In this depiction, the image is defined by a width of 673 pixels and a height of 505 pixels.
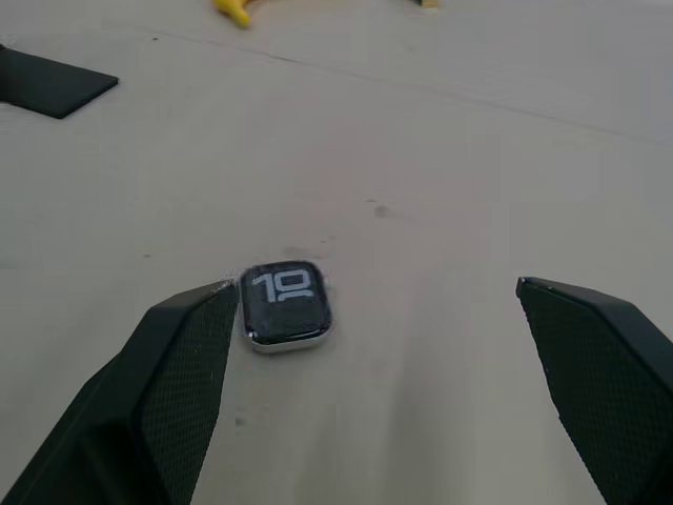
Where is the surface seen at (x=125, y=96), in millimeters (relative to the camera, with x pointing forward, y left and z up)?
(281, 144, 104)

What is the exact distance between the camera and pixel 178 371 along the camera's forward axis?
67mm

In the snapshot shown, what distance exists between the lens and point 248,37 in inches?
14.87

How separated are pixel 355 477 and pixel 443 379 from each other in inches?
2.01

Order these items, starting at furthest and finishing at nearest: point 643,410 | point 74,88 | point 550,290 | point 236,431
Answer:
point 74,88 > point 236,431 > point 550,290 > point 643,410

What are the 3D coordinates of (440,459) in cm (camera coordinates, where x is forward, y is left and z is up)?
(14.2, -3.5, -7.3)

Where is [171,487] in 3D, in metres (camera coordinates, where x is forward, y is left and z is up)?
(0.064, 0.026, -0.037)

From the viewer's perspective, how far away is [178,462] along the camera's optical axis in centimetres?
6.6

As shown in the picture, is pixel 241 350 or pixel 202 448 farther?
pixel 241 350

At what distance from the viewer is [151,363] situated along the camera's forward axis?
0.063m

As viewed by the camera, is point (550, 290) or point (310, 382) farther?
point (310, 382)

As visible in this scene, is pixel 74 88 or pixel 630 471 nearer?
pixel 630 471

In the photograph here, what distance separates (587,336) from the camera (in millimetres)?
75

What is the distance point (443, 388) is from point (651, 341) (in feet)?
0.336

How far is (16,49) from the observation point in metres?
0.301

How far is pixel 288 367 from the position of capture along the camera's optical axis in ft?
0.522

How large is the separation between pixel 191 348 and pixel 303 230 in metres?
0.143

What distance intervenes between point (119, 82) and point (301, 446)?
279mm

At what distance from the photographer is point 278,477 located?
12.8 cm

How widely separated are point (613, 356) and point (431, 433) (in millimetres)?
94

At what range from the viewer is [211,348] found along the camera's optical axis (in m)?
0.082

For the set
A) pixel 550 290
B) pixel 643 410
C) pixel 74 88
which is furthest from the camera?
pixel 74 88
